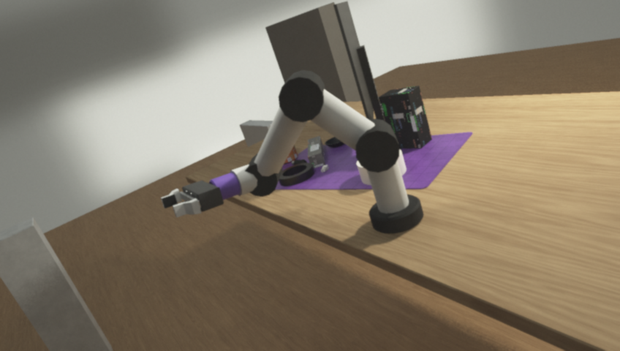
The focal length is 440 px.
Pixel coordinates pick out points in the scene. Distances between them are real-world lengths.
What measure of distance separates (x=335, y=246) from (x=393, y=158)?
235mm

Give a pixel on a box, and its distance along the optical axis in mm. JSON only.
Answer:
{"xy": [406, 116], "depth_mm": 1180}

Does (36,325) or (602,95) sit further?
(36,325)

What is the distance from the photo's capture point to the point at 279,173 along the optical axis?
3.280ft

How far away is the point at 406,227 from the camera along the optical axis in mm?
823

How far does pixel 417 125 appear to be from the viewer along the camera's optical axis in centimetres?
118.0

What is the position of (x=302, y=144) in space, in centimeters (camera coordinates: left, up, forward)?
(2.9, 11.7, 164.4)

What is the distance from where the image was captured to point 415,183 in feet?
3.284

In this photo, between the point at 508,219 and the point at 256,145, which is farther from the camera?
the point at 256,145

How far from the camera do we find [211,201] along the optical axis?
892 mm

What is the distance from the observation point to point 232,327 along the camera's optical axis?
2.109m

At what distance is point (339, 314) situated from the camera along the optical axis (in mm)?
1935

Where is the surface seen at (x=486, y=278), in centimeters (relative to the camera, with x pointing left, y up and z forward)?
(-25.7, -15.0, 63.6)

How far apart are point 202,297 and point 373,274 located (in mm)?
990

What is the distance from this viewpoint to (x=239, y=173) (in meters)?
0.954

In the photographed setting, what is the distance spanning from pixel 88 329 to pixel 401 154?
1777mm

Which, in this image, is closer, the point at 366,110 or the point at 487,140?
the point at 487,140

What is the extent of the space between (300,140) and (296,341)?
2.827 feet

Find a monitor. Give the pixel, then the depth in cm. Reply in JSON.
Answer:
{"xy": [362, 63], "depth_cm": 139.6}
